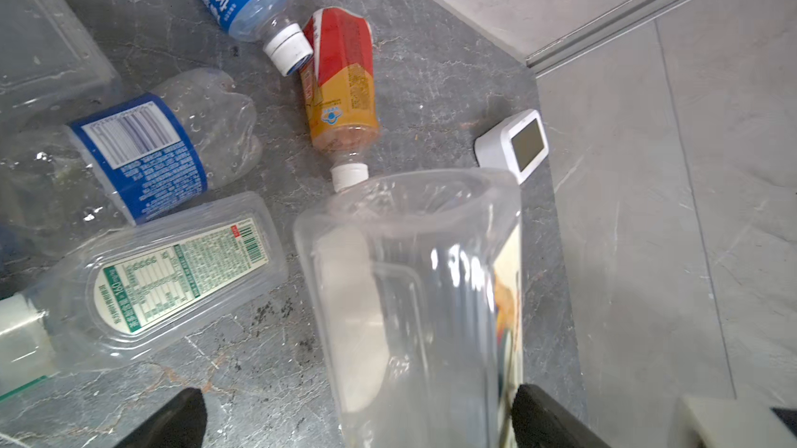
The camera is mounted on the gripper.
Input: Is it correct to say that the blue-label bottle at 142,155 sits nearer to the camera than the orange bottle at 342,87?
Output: Yes
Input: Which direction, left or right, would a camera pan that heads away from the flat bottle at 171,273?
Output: Right
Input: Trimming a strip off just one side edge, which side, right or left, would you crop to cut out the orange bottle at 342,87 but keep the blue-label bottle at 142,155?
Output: Right
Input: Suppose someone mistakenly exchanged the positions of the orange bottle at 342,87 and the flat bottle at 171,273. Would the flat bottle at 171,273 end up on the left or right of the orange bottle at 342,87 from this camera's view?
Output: Right
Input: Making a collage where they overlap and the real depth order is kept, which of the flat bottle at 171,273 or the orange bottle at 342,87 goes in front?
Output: The flat bottle
